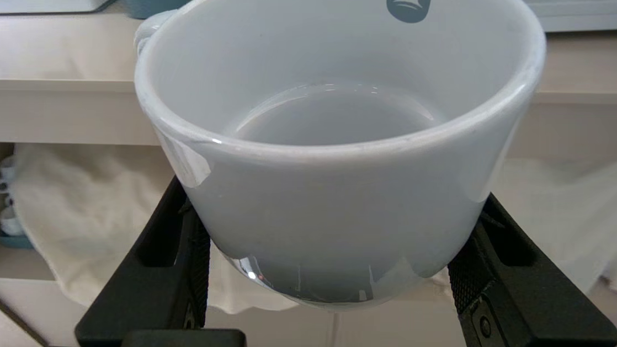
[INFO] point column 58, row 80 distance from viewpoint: 0.433m
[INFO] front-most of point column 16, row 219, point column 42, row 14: point column 42, row 14
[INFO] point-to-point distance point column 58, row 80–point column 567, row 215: 0.856m
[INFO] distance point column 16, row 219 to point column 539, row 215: 1.126m
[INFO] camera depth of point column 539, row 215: 0.689m
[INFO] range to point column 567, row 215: 0.685m
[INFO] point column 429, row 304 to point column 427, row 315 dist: 0.043m
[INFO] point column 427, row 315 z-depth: 0.787m
